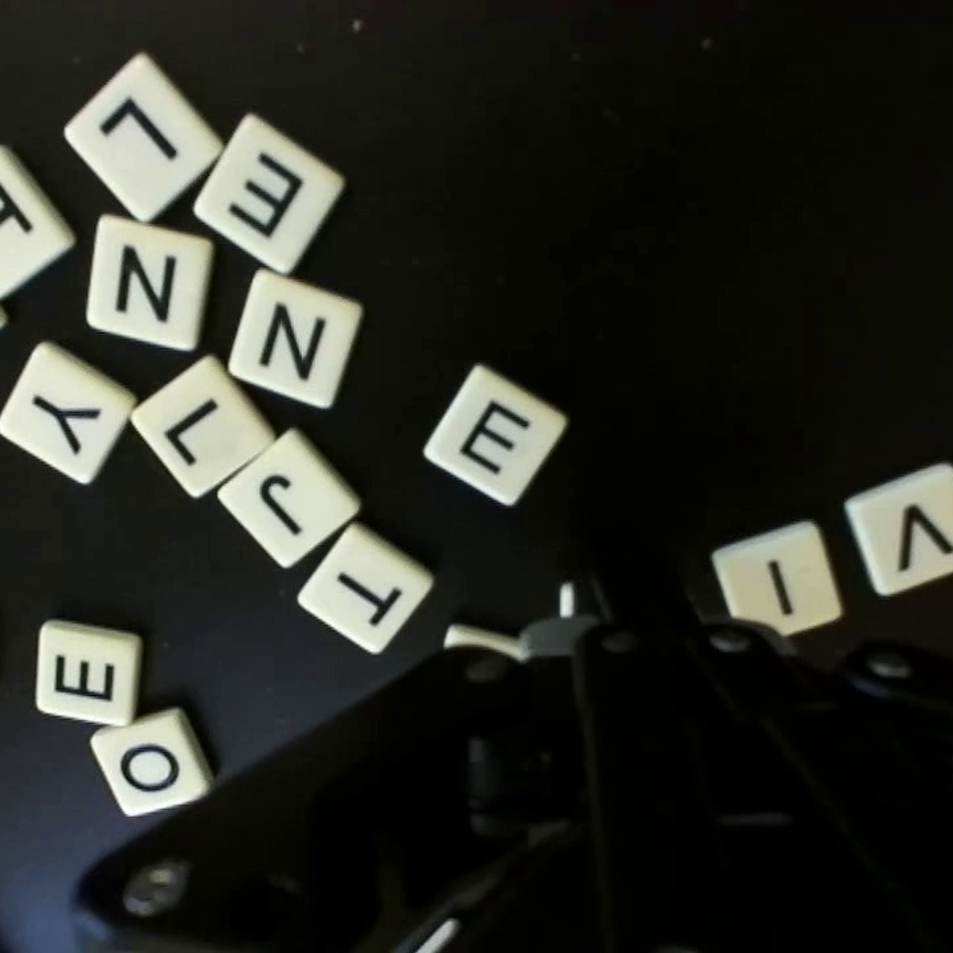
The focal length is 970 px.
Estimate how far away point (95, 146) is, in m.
0.158
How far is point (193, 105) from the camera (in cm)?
15.7
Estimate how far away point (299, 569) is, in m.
0.180
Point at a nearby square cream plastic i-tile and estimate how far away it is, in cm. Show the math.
Location: (777, 577)
Edges: (724, 601), (830, 567)
Apparent span = sqrt((830 - 724)^2 + (601 - 567)^2) = 111 px
Physical span ≈ 2.0 cm
Depth = focal length * physical span / apparent span = 970 * 2.0 / 111 = 17.5 cm
